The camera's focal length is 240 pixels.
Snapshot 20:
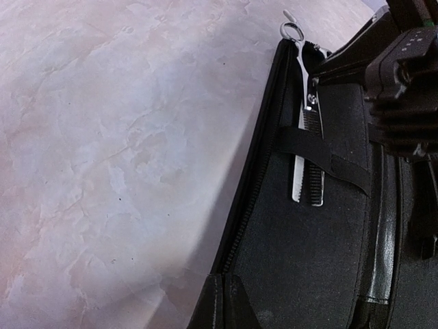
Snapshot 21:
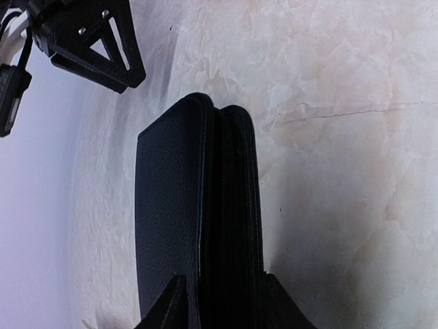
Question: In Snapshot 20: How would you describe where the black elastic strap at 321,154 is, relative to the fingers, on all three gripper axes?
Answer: Right by 62 millimetres, then up by 32 millimetres, then forward by 65 millimetres.

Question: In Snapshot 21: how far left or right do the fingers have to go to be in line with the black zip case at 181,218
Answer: Left by 21 millimetres.

